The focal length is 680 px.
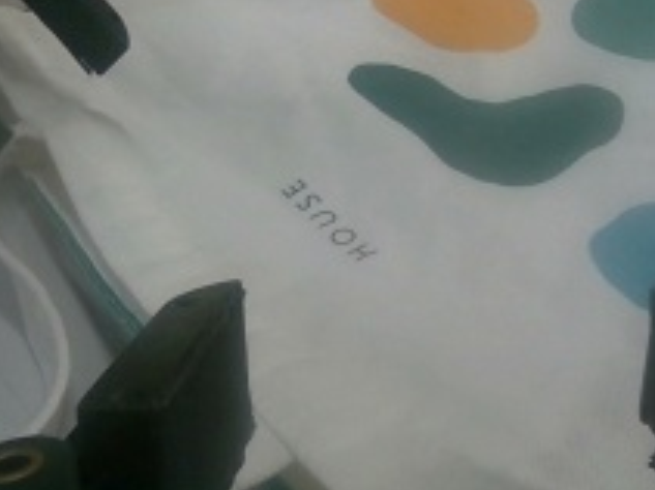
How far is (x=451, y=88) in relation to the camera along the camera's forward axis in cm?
31.4

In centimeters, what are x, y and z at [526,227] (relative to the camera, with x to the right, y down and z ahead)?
(7.2, -0.6, 23.8)

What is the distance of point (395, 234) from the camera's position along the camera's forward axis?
9.47 inches

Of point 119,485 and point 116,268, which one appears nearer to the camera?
point 119,485

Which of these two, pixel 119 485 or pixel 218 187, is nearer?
pixel 119 485

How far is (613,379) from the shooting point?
7.21 inches

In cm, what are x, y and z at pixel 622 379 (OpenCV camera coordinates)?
(8.4, 3.8, 18.2)

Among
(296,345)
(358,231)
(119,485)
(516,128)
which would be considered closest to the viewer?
(119,485)

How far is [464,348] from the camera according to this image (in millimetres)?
199

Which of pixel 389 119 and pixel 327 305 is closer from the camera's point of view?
pixel 327 305

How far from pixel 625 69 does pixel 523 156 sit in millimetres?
88

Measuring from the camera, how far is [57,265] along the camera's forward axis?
0.23 meters

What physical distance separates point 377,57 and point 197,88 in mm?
87

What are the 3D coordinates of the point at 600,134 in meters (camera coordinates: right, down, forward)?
(0.114, -0.046, 0.276)

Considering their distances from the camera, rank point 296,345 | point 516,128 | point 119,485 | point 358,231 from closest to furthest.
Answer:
point 119,485 → point 296,345 → point 358,231 → point 516,128

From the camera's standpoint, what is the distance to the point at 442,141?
0.28m

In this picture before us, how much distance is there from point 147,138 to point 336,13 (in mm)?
137

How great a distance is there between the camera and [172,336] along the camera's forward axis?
3.38 inches

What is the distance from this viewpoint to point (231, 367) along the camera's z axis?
93 mm

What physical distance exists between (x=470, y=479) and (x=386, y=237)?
0.407ft

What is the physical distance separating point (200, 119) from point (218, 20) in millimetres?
87

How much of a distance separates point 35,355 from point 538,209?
6.96 inches

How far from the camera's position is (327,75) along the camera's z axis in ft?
1.05
